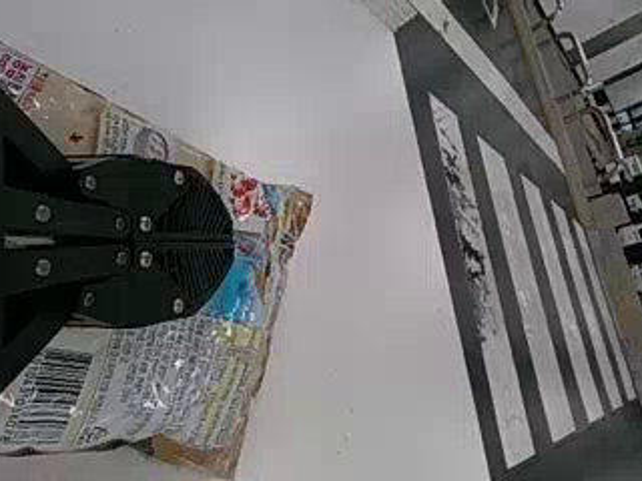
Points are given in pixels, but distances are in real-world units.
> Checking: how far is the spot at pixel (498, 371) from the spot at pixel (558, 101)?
Roughly 18.9 feet.
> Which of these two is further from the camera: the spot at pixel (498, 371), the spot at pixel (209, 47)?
The spot at pixel (498, 371).
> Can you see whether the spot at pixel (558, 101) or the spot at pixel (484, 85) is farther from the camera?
The spot at pixel (558, 101).
